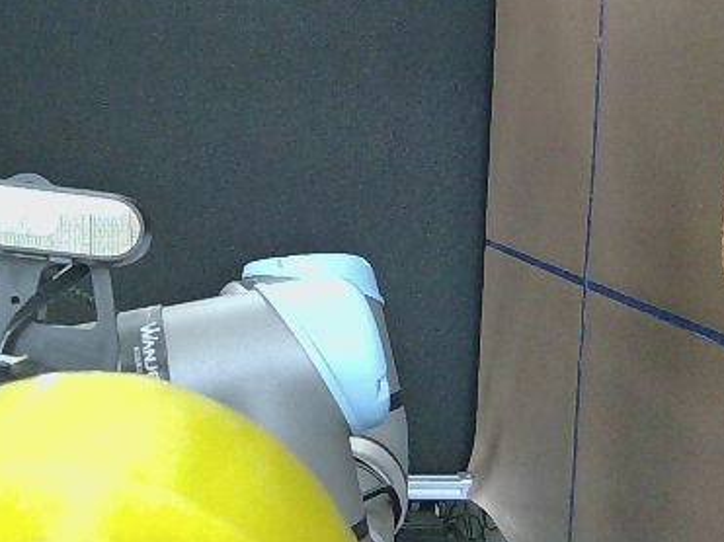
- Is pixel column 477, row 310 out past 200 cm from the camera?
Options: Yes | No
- No
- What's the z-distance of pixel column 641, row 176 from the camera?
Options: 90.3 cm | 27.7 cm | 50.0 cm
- 90.3 cm
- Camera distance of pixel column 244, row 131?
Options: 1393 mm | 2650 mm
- 1393 mm
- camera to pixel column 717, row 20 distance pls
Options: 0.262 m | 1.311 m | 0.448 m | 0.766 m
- 0.766 m
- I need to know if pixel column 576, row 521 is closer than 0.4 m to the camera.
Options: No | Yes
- No
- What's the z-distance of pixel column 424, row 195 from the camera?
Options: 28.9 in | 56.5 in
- 56.5 in
